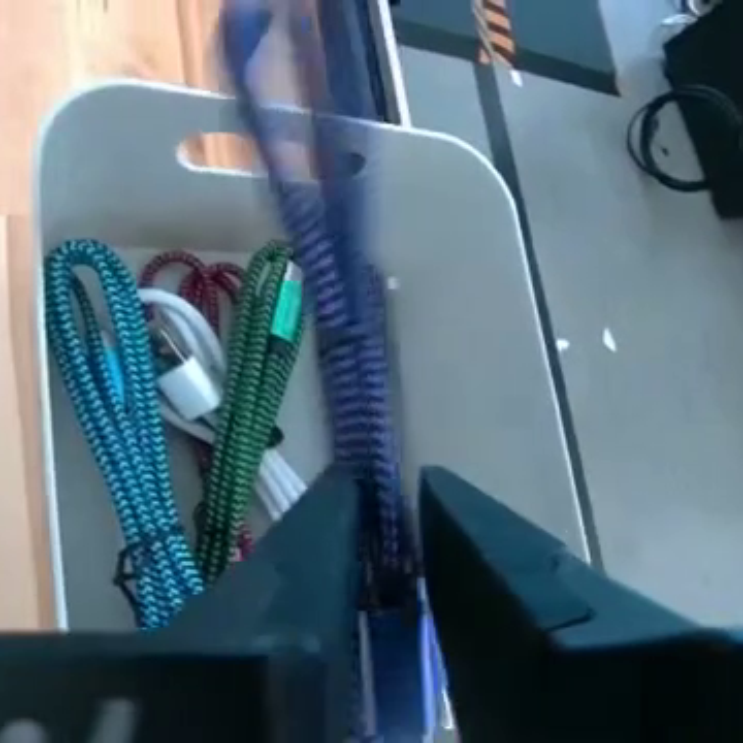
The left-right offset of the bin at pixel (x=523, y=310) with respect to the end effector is 4.7 cm to the right.
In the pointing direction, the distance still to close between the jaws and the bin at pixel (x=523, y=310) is 10.0 cm.
